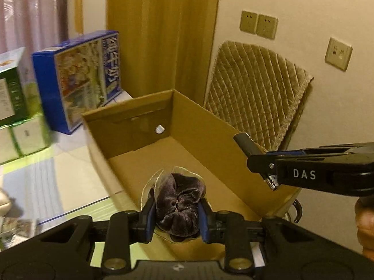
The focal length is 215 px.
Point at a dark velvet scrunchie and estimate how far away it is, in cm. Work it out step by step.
Location: (180, 198)
Edge pixels: (172, 239), (183, 174)
Size in the image = √((183 − 172)² + (239 − 174)²) = 66 px
True size ≈ 4.7 cm
Depth = focal length × true size / size in the image = 215 × 4.7 / 66 = 15.3 cm
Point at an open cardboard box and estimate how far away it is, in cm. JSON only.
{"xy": [203, 124], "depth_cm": 41.8}
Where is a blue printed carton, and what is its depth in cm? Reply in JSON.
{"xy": [84, 78], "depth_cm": 50.3}
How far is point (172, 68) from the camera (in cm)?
85.1
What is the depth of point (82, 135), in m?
0.516
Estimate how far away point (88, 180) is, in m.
0.408
